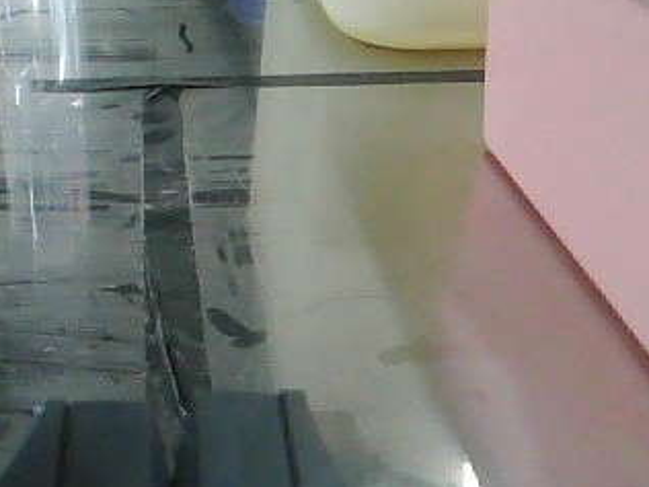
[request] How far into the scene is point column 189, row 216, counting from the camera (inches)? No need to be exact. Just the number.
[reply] 13
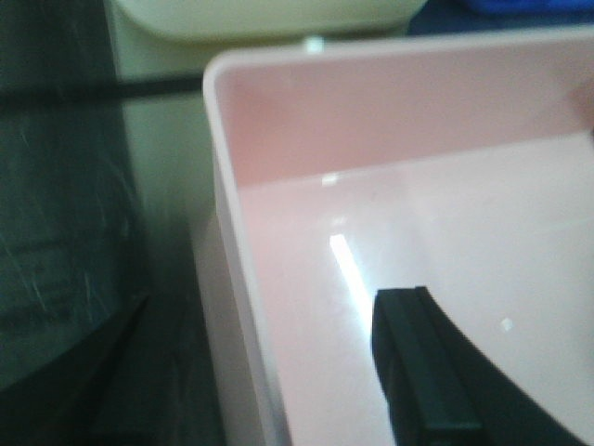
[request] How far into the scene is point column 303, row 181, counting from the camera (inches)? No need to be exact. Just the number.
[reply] 11
